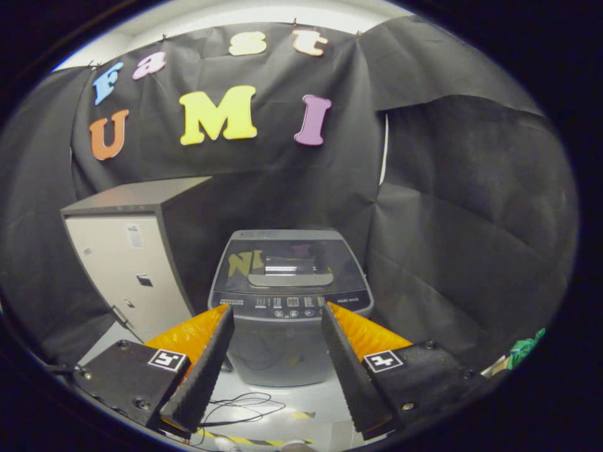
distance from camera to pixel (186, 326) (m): 0.100
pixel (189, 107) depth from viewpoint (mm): 628
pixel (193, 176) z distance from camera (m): 0.778
